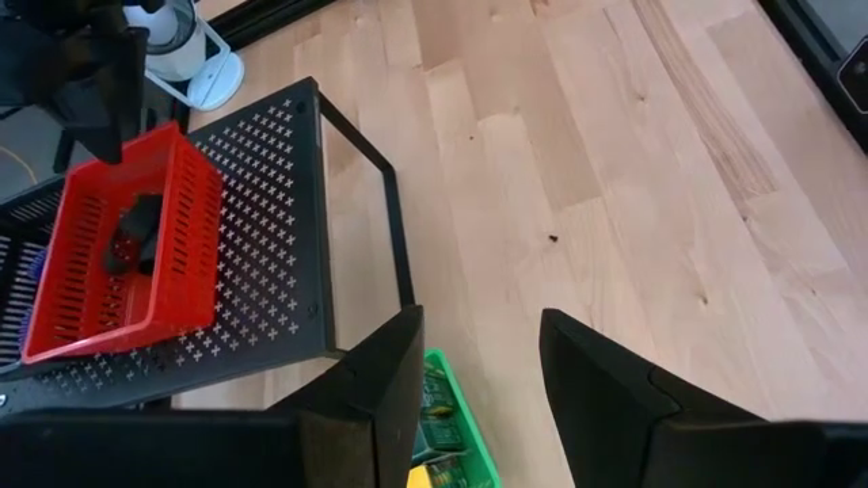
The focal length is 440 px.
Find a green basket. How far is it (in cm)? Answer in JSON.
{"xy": [478, 452], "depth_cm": 31.7}
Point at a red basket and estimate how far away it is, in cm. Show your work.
Position in the image: (103, 312)
Edge pixels: (52, 240), (215, 250)
Apparent size = √((215 − 52)² + (250 − 240)²) = 163 px
Physical size ≈ 11.0 cm
Depth = focal length × physical size / apparent size = 440 × 11.0 / 163 = 29.7 cm
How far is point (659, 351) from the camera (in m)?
0.336
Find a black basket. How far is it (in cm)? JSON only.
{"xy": [29, 210], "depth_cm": 36.2}
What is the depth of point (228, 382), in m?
0.468
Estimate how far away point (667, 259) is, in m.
0.356
